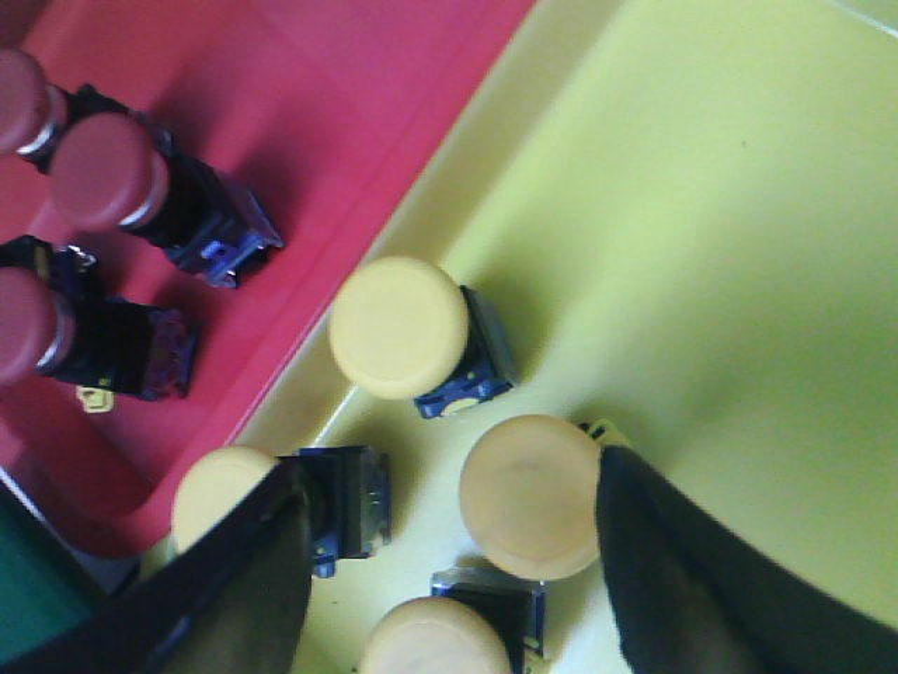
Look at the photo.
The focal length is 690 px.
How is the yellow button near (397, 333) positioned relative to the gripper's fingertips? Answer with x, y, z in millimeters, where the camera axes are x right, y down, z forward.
(-15, -29, 65)
